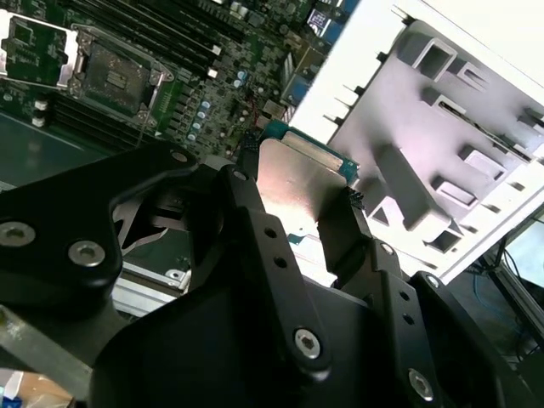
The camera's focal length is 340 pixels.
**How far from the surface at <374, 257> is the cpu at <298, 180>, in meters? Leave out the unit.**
0.050

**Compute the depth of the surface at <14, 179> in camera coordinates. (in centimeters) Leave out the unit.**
30.1

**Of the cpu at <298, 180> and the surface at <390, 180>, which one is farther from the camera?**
surface at <390, 180>

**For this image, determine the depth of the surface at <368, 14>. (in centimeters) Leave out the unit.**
17.9

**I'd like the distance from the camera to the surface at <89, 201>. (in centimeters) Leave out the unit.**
7.4

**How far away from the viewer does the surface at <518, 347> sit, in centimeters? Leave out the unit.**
191.9

